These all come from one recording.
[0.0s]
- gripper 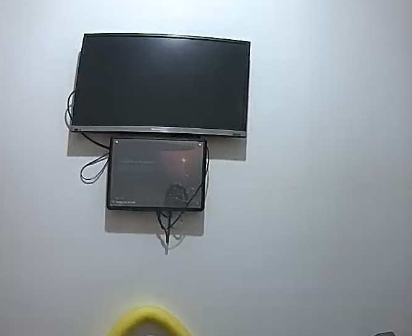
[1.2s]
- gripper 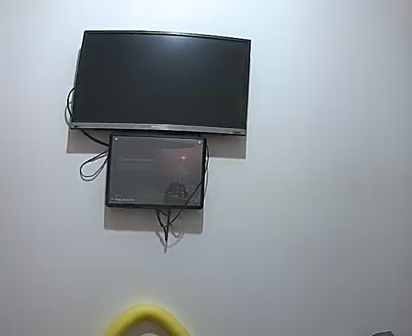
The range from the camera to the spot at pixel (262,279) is 1.60 m.
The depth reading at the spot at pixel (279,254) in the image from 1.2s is 1.62 m.
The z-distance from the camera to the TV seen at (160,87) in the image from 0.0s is 1.57 m.
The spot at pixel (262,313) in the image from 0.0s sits 1.59 m from the camera.
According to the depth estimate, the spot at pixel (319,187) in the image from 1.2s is 1.68 m from the camera.
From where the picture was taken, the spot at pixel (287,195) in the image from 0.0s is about 1.66 m away.
